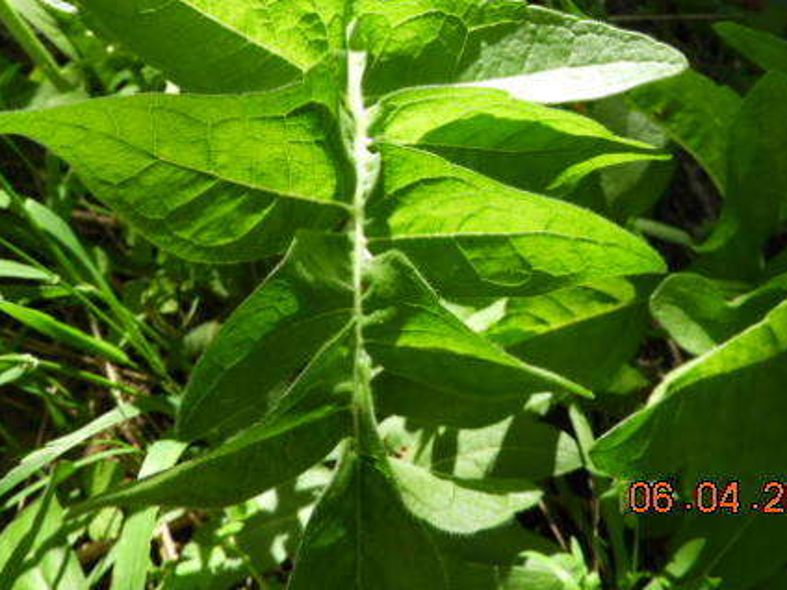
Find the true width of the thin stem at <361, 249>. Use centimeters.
It measures about 0.4 centimeters.
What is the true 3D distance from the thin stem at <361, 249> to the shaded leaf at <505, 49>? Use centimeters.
I'd say 7.0 centimeters.
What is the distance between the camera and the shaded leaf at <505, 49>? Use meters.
Around 0.417 meters.
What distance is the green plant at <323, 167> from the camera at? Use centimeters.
39.9 centimeters.
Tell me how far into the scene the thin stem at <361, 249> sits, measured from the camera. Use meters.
About 0.396 meters from the camera.
